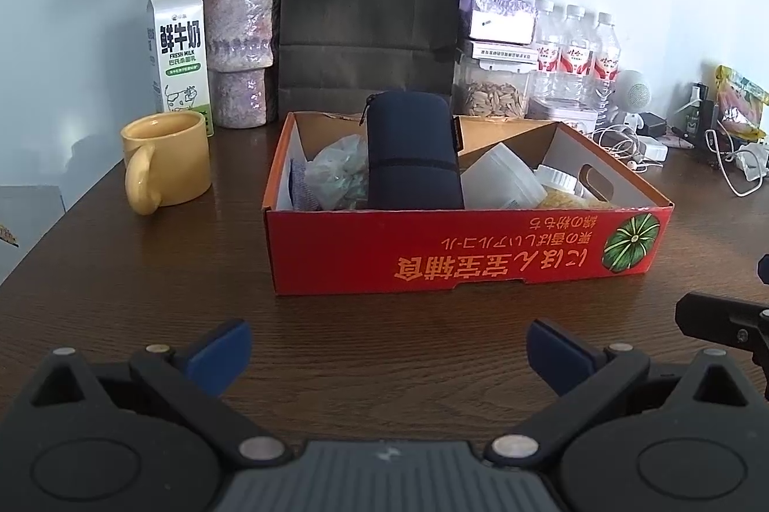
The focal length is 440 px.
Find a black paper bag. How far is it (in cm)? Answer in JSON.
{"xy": [373, 9], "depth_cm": 56.0}
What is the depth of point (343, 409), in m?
0.224
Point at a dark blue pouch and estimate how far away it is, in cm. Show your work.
Pixel: (413, 154)
Opposite edges: (368, 151), (456, 149)
Size in the image = sqrt((456 - 368)**2 + (151 - 149)**2) = 88 px
True size ~ 6.9 cm
Depth = focal length * true size / size in the image = 440 * 6.9 / 88 = 34.5 cm
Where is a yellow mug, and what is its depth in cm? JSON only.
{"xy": [167, 160], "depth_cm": 38.2}
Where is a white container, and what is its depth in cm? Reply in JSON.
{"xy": [503, 177], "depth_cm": 33.8}
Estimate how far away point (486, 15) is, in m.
0.540
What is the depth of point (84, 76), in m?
0.653
